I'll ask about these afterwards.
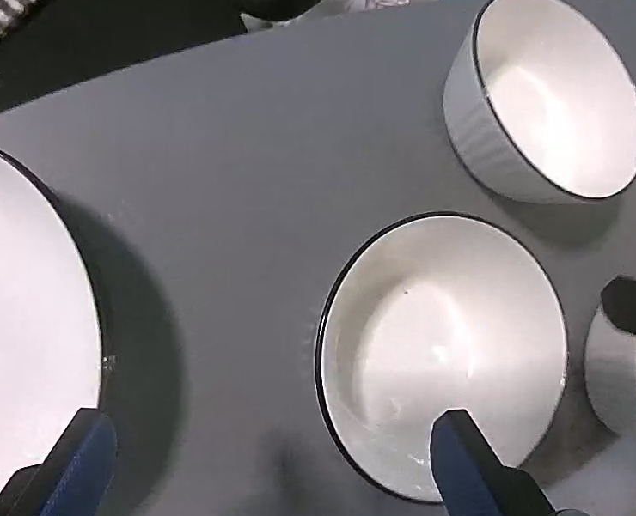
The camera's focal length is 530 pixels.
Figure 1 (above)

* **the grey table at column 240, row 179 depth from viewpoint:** 0.24 m.
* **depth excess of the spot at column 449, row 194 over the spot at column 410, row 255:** 0.06 m.
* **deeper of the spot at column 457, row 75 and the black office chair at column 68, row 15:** The black office chair at column 68, row 15.
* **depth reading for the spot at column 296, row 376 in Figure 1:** 0.23 m.
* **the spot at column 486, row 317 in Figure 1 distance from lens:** 0.22 m.
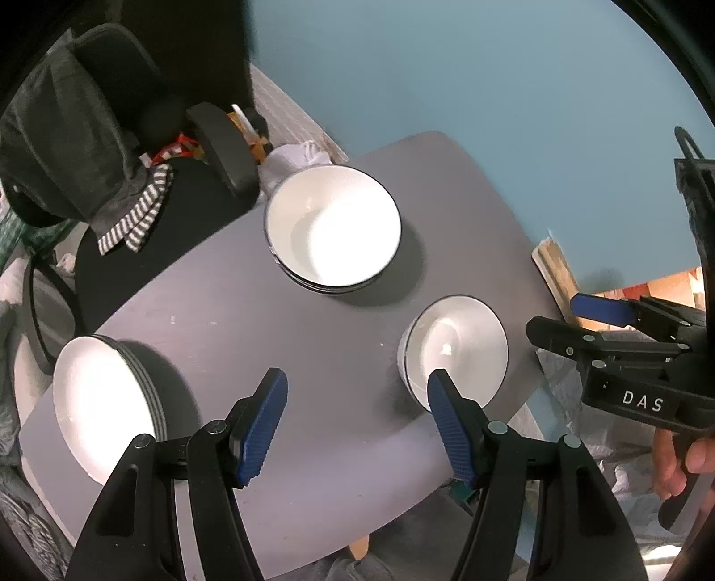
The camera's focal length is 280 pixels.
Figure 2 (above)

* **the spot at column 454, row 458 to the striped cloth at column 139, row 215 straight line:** 0.68 m.
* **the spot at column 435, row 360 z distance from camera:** 0.29 m.
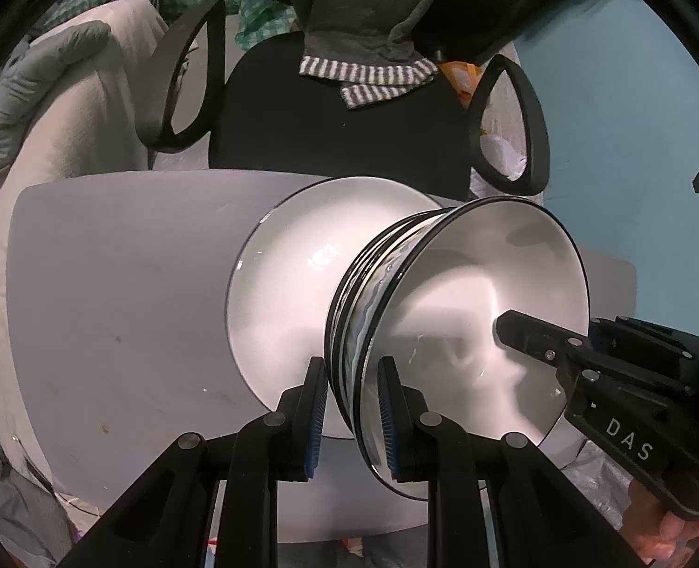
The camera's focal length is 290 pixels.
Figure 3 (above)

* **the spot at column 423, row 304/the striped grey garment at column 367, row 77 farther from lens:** The striped grey garment at column 367, row 77.
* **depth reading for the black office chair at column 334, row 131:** 0.44 m.
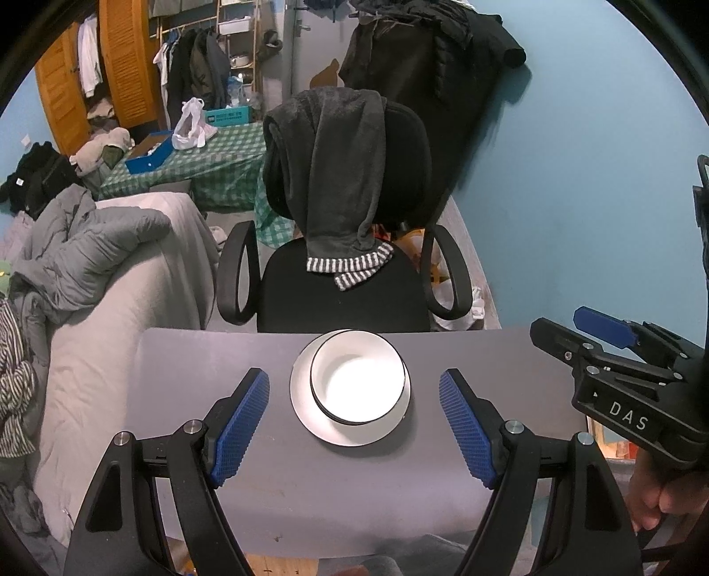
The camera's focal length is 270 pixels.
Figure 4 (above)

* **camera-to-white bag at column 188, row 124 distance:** 1.18 m.
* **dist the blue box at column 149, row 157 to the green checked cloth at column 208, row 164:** 0.39 m.
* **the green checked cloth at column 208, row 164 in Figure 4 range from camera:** 1.16 m.
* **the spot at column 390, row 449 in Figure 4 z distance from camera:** 0.38 m.
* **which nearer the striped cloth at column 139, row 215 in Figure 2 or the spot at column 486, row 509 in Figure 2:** The spot at column 486, row 509 in Figure 2.
